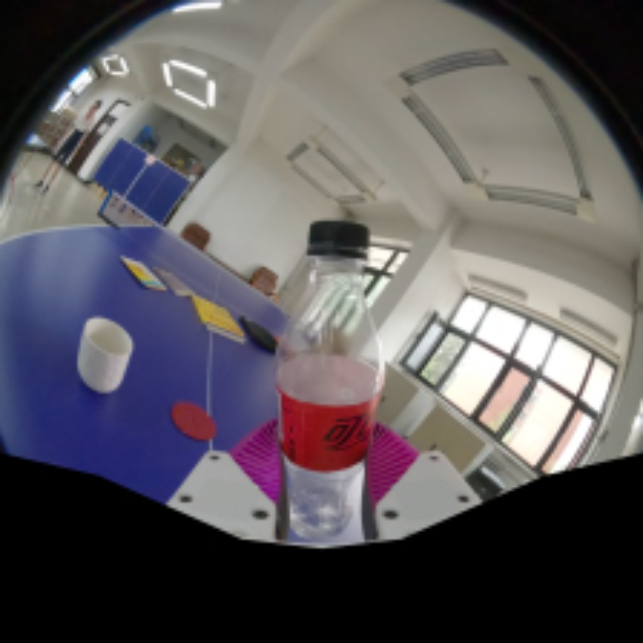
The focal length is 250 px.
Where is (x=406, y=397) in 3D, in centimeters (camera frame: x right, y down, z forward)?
(110.4, 100.5, 306.1)

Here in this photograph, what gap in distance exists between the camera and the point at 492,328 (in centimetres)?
368.7

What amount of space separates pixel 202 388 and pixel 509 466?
369.4cm

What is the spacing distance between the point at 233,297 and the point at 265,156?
5.840 meters

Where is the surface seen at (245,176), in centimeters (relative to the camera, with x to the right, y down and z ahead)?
(-199.0, -375.5, 554.1)

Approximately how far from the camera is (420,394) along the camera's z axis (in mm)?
3017

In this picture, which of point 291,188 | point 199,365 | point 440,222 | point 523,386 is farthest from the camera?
point 291,188

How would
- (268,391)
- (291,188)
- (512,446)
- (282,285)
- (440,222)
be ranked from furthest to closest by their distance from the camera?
(282,285)
(291,188)
(440,222)
(512,446)
(268,391)

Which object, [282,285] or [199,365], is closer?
[199,365]

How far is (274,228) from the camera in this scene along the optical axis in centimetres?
636.8

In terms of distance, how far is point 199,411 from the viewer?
416 millimetres

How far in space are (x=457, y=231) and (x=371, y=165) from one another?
1.811 metres

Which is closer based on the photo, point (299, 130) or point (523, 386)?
point (523, 386)

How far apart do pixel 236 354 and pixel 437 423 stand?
2.677 m

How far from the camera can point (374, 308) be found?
3.871 m

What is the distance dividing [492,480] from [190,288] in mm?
3701

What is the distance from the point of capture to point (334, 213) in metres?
6.892

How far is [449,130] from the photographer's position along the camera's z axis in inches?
79.68

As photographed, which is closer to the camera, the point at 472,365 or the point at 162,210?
the point at 472,365

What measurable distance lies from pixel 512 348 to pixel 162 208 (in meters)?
8.043

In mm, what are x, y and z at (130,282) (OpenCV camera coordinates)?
(-634, -126, 643)

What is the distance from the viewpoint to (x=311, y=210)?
6597 millimetres

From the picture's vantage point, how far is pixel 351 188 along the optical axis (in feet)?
17.690
